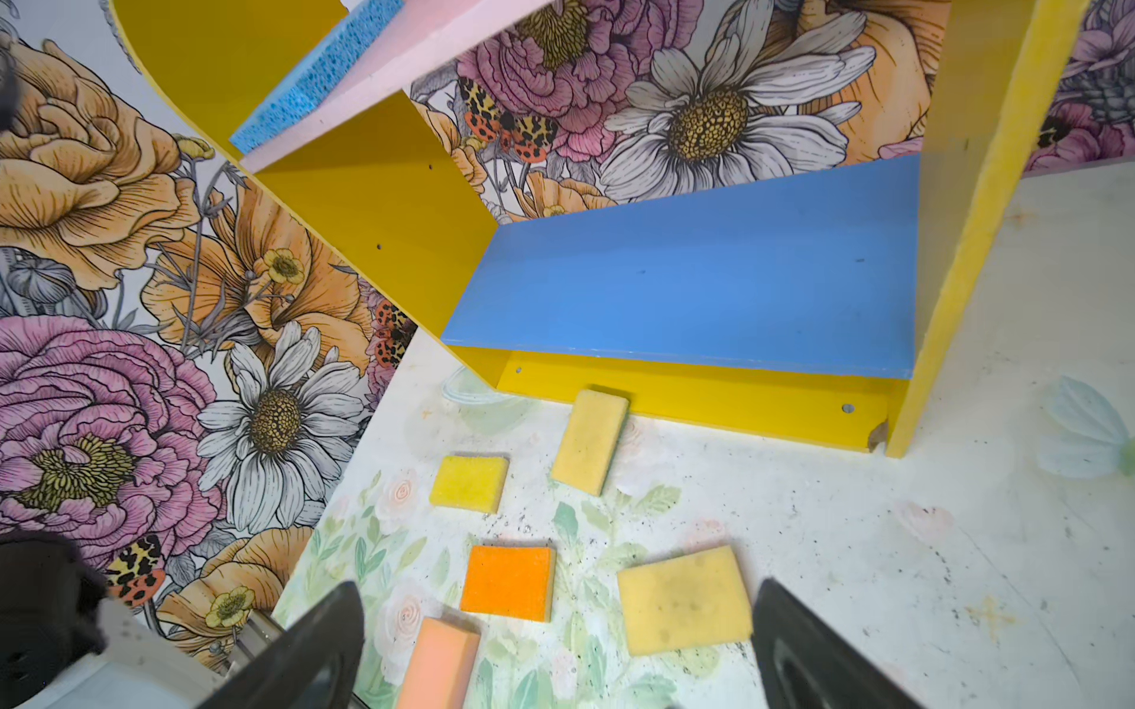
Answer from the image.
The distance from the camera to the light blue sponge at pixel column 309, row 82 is 258 mm.
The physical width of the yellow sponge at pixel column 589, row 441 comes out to 66 mm.
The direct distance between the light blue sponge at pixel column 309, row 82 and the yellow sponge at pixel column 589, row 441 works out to 399 mm.
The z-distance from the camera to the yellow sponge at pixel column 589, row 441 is 490 mm.
